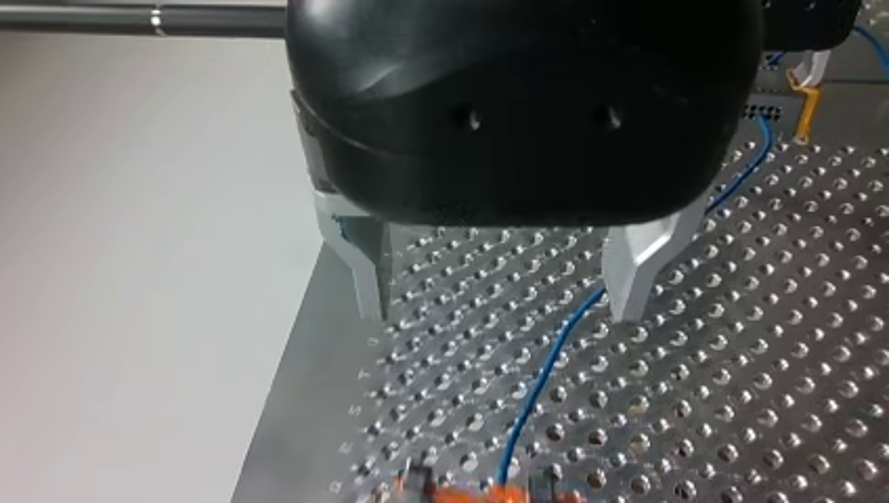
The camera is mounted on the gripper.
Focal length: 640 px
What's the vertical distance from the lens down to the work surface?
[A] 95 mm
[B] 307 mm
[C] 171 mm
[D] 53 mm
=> [B] 307 mm
